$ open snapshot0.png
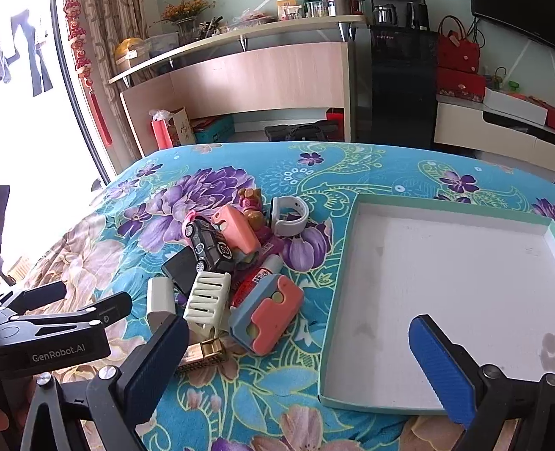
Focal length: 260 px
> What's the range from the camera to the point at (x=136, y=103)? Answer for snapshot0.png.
It's roughly 126.6 centimeters from the lens.
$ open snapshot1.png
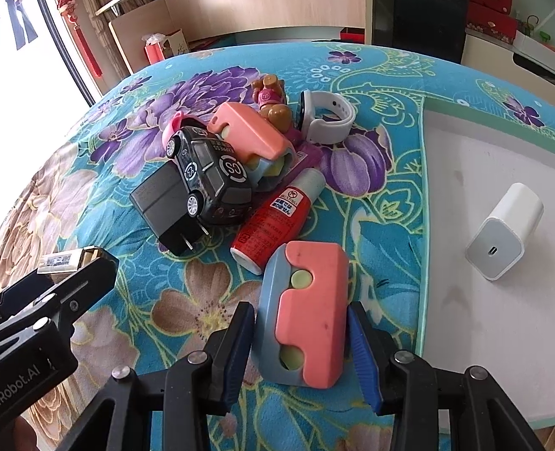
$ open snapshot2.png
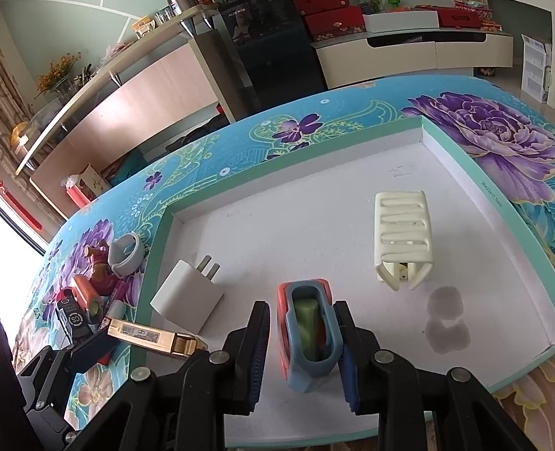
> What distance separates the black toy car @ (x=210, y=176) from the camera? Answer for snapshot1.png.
Around 12.9 centimeters.
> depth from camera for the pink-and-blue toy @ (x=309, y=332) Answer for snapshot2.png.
9.3 centimeters or so.
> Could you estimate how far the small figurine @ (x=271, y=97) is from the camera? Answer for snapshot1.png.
Looks like 18.7 centimeters.
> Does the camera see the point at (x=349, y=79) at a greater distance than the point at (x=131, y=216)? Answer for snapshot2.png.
yes
